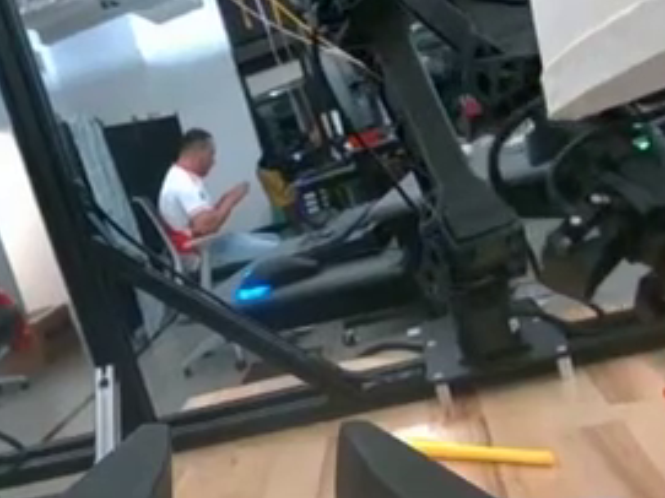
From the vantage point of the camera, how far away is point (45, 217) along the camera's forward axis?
0.76 metres

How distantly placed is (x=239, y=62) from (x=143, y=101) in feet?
2.06

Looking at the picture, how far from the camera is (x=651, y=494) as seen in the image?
51.6 cm

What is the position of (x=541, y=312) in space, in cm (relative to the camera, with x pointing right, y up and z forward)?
(19.3, -6.3, 80.4)

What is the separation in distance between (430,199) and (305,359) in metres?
0.19

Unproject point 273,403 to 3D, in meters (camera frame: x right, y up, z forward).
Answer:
(-0.062, -0.159, 0.813)

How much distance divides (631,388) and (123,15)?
4.74 metres

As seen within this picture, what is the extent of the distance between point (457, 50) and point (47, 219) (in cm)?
40.4

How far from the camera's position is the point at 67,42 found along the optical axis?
15.871 ft

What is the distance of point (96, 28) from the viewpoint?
4859 millimetres

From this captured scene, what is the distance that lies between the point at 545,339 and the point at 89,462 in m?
0.47

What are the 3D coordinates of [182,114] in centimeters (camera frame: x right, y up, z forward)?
(-92.1, 81.7, 484.5)

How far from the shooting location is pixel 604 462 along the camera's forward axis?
56.8 cm

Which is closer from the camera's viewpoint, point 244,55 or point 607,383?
point 607,383

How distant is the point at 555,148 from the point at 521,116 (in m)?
0.05

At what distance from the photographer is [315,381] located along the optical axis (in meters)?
0.78

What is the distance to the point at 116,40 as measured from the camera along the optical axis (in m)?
4.86

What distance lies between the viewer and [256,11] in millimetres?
4812

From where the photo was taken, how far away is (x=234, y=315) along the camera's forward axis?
0.78 m
